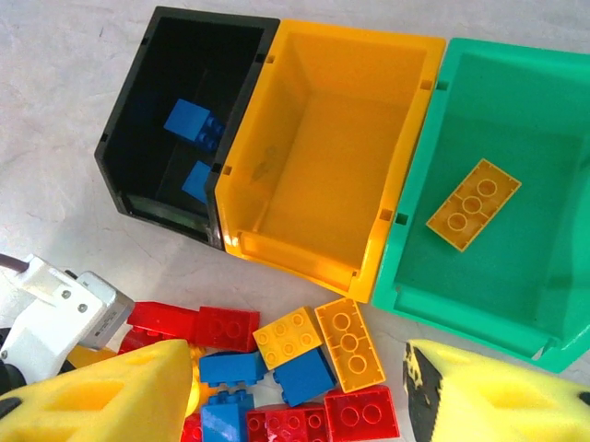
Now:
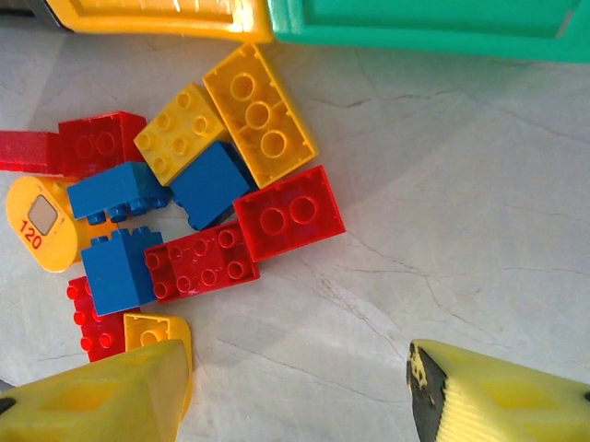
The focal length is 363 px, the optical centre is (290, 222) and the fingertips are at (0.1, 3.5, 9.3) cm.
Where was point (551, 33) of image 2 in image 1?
[530, 355]
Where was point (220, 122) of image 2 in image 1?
[321, 339]
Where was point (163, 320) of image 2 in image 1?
out of view
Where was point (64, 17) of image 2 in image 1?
[229, 250]
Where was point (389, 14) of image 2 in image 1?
[445, 318]
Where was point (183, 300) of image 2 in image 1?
out of view
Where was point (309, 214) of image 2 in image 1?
[375, 417]
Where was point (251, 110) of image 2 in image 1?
[344, 338]
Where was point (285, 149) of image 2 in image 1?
[364, 370]
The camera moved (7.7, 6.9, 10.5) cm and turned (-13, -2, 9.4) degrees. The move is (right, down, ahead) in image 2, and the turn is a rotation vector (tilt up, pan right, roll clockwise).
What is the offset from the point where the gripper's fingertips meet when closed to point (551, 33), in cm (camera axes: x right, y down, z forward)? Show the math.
Same point in image 1: (530, 355)
Lens distortion: small
Corrected for the turn = (530, 355) rotated by (13, 2, -9.4) degrees = (549, 229)
Parallax in y = 229 - 33 = 196 px
Pixels from centre = 229 - 222 = 7 px
Depth = (focal length × move down - pixels from centre × move ahead) / parallax = (363 × 6.9 - 7 × 10.5) / 196 = (2504.7 - 73.5) / 196 = 2431.2 / 196 = 12.4 cm
Right of the camera = (x - centre x) × depth / focal length = (551 - 290) × 12.4 / 363 = 8.9 cm
Down from the camera = (y - centre y) × depth / focal length = (33 - 222) × 12.4 / 363 = -6.5 cm
Offset = (right, down, depth) - fingertips = (8.9, -6.5, 12.4) - (0.1, 3.5, 9.3) = (8.8, -10.0, 3.1) cm
Between the fingers? no
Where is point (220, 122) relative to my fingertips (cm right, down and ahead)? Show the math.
Same point in image 1: (321, 339)
Lens distortion: small
Corrected for the turn = (321, 339) rotated by (13, 2, -9.4) degrees = (344, 246)
Parallax in x = 344 - 220 = 124 px
Pixels from centre = 344 - 290 = 54 px
Depth = (focal length × move right - pixels from centre × move ahead) / parallax = (363 × 7.7 - 54 × 10.5) / 124 = (2795.1 - 567) / 124 = 2228.1 / 124 = 18.0 cm
Right of the camera = (x - centre x) × depth / focal length = (220 - 290) × 18.0 / 363 = -3.5 cm
Down from the camera = (y - centre y) × depth / focal length = (122 - 222) × 18.0 / 363 = -5.0 cm
Offset = (right, down, depth) - fingertips = (-3.5, -5.0, 18.0) - (0.1, 3.5, 9.3) = (-3.6, -8.5, 8.7) cm
Between the fingers? no
